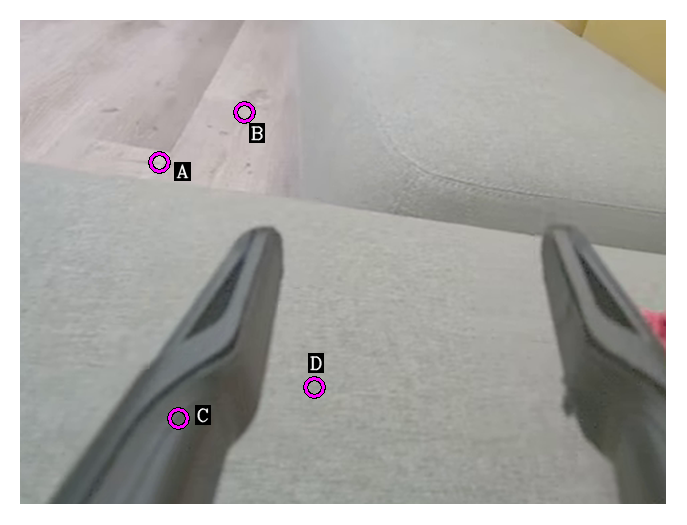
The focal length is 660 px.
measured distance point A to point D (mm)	996
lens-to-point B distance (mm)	1452
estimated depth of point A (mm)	1170
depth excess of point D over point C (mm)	175
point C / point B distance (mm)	1435
